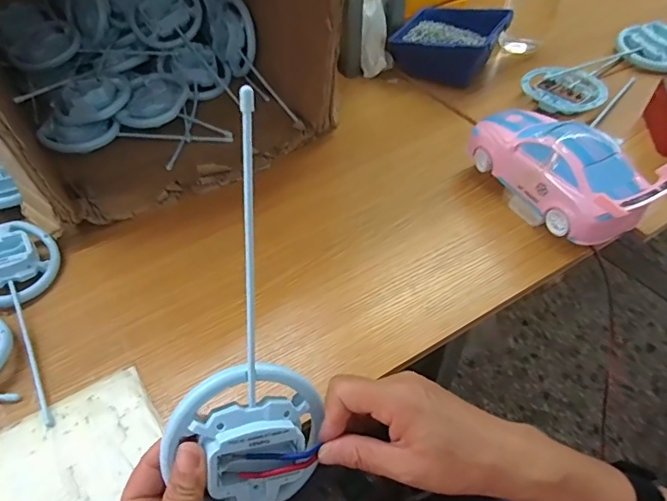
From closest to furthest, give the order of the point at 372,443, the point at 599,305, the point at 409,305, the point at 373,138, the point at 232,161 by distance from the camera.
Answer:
the point at 372,443 < the point at 409,305 < the point at 232,161 < the point at 373,138 < the point at 599,305

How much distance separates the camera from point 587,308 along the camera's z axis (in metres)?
1.344

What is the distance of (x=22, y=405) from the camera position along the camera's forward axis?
1.381 feet

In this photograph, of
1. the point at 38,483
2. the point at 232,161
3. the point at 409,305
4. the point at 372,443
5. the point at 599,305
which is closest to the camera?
the point at 372,443

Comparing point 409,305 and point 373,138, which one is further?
point 373,138

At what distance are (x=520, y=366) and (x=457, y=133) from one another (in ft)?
2.647

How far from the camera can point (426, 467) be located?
274 mm

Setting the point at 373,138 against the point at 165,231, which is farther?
the point at 373,138

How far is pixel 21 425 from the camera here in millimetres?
408

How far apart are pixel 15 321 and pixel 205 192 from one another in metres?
0.250

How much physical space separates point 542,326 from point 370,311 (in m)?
1.008

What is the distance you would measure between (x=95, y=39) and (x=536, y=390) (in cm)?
117.6

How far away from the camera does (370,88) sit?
0.749 metres

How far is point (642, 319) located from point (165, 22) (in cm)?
130.1

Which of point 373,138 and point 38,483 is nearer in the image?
point 38,483

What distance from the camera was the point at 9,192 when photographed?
0.564 metres

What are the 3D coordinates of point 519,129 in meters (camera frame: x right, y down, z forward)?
(0.193, -0.124, 0.538)

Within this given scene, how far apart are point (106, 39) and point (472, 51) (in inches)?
20.55

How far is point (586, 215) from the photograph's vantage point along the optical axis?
0.463 metres

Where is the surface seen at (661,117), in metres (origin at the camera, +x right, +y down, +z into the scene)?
(0.381, -0.152, 0.609)

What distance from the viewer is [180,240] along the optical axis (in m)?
0.553

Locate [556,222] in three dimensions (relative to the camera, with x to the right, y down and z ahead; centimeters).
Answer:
(21.7, -2.5, 49.4)

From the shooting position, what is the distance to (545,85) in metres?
0.678
